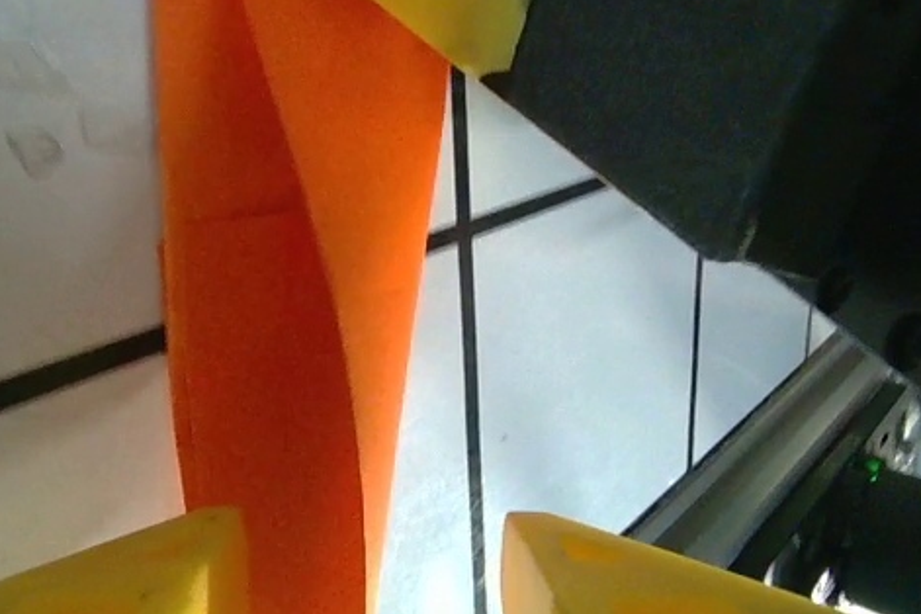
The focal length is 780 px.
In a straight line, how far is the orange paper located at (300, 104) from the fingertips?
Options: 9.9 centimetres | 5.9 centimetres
5.9 centimetres
